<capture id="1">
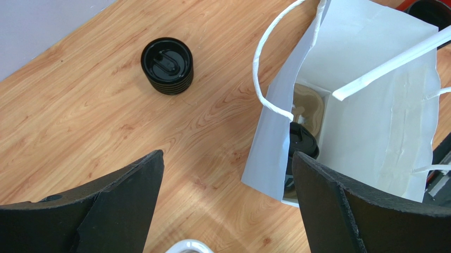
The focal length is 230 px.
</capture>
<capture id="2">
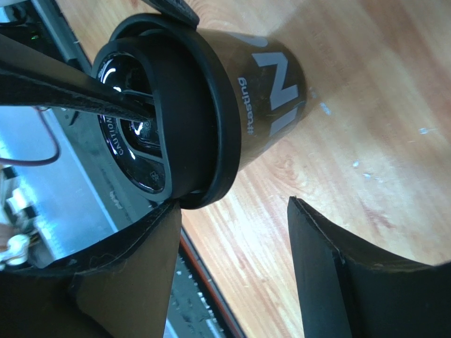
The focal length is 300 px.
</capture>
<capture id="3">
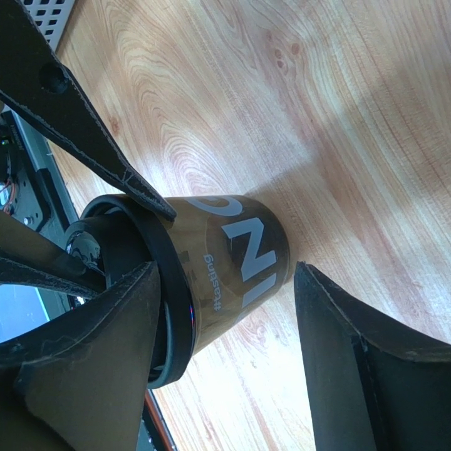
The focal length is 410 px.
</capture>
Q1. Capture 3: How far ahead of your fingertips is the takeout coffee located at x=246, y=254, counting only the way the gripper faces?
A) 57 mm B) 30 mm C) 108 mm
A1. B

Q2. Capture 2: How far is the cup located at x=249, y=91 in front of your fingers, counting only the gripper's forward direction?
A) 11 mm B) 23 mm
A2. B

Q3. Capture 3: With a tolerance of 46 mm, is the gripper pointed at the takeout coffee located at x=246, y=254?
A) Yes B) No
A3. A

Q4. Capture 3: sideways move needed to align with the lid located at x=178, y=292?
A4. 18 mm to the left

